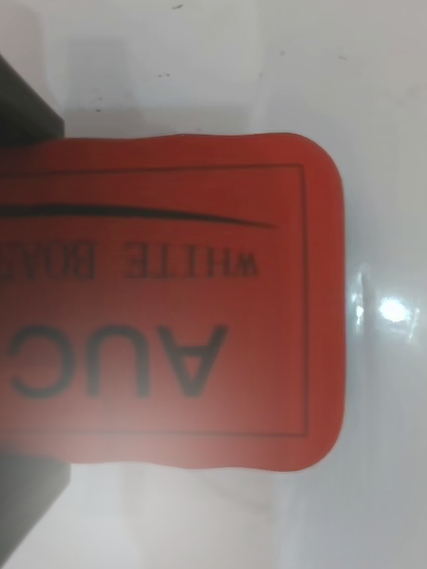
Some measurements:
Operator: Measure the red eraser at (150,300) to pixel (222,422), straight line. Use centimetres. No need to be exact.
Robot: Looks like 2 centimeters.
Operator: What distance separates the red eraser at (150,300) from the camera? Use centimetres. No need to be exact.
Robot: Roughly 10 centimeters.
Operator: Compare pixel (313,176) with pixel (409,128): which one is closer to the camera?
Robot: Pixel (313,176).
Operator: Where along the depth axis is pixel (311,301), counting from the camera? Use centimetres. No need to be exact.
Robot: Depth: 10 centimeters.
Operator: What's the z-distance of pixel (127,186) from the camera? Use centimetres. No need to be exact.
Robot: I'd estimate 10 centimeters.
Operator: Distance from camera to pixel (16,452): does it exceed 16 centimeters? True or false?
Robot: False
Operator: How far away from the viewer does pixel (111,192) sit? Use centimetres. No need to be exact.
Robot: 10 centimeters from the camera.
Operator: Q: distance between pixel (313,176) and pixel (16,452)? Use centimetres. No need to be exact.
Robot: My estimate is 7 centimeters.
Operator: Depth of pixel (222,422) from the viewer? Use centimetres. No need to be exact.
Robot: Roughly 10 centimeters.
